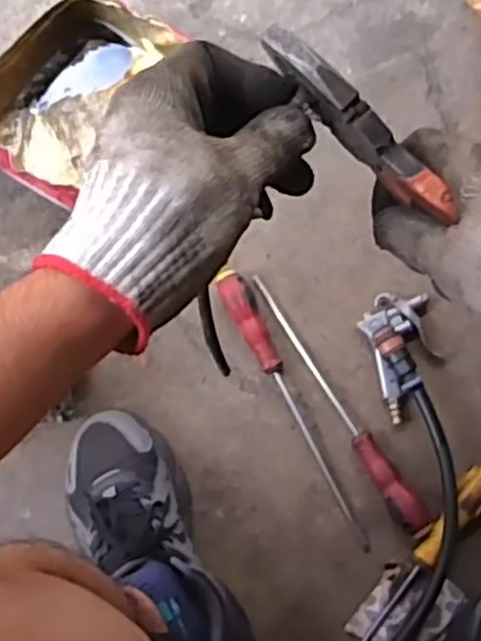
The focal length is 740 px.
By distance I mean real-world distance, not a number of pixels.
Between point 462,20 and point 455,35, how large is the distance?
0.026 meters

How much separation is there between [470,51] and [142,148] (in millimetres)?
692

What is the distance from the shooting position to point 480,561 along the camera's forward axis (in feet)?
2.388

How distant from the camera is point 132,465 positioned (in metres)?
0.716

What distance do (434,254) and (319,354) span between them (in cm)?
47.6

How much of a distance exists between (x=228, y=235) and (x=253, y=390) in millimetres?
497

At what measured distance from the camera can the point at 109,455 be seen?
726mm

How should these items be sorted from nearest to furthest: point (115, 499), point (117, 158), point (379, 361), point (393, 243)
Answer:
point (117, 158)
point (393, 243)
point (115, 499)
point (379, 361)

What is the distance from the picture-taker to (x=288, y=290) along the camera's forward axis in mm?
806

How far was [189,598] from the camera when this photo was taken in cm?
64.4

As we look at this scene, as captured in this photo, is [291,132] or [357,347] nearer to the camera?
[291,132]

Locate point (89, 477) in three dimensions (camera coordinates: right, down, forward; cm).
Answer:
(-14.2, 14.9, 72.6)

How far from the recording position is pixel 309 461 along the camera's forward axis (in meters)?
0.766

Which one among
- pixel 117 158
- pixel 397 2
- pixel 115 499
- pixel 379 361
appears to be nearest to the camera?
pixel 117 158

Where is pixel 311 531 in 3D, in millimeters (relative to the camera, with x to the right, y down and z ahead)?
(73, 214, 753)

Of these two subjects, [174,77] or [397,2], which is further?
[397,2]

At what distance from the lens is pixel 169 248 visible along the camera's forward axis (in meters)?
0.292

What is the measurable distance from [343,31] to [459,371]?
43.7cm

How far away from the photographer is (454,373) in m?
0.769

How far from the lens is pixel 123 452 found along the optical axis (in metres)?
0.725

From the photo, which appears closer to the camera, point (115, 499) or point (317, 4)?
point (115, 499)

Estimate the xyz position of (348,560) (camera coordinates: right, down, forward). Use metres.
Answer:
(0.109, 0.241, 0.744)

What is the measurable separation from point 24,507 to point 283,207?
16.17 inches
